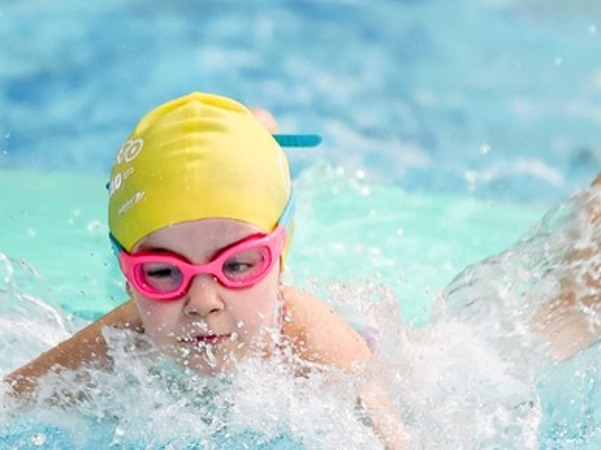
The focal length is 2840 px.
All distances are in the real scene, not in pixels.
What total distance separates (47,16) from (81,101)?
98 centimetres

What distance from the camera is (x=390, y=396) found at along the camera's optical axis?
5.67m

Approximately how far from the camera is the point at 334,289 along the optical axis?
21.9 feet

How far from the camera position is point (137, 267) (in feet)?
17.9

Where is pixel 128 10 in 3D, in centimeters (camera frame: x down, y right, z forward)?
(-110, -89, 1456)

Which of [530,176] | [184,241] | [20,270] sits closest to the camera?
[184,241]

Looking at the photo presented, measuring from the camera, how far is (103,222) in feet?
32.5

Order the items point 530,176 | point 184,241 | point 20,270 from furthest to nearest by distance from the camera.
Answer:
point 530,176
point 20,270
point 184,241

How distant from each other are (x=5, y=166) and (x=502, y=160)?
7.75 feet

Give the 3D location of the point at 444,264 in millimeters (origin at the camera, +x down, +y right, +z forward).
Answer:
(127, 462, 9075)

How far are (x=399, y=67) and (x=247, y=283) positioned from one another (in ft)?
29.6

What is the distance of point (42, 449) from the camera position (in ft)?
17.8

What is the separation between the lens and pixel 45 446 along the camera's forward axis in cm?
545

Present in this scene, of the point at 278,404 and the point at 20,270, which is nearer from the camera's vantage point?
the point at 278,404

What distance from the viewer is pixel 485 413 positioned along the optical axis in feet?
18.4

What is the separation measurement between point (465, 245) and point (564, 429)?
146 inches

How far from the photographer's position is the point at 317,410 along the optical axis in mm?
5472

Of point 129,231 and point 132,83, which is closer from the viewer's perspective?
point 129,231

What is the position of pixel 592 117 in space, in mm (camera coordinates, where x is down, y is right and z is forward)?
(-531, 1437, 13970)

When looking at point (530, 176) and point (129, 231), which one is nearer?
point (129, 231)

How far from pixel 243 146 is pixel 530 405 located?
2.65ft

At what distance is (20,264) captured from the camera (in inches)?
307

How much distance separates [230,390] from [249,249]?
1.06ft
